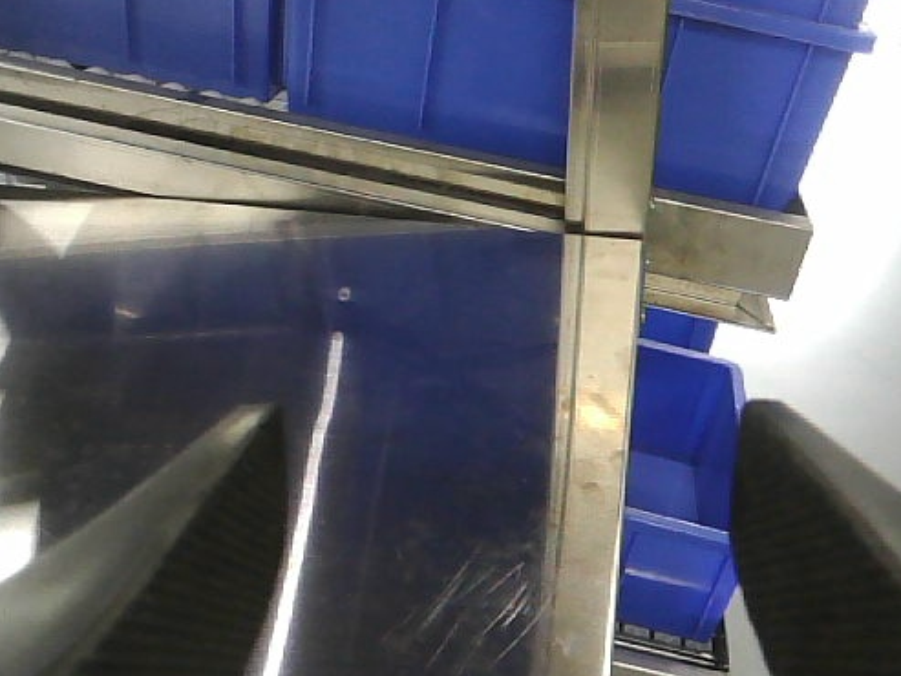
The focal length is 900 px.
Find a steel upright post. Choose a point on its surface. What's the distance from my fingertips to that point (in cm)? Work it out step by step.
Where the fingertips would meet: pixel (511, 468), depth: about 12.0 cm
Steel upright post: pixel (618, 35), depth: about 62.9 cm
Forward = object depth - fingertip depth = 62.9 - 12.0 = 50.9 cm
Right of the fingertips: about 7.5 cm
Down from the fingertips: about -17.5 cm
Straight-line distance = sqrt(forward^2 + right^2 + down^2) = sqrt(50.9^2 + 7.5^2 + (-17.5)^2) = 54.3 cm
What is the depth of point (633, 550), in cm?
100.9
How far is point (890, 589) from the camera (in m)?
0.076
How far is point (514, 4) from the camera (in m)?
0.726
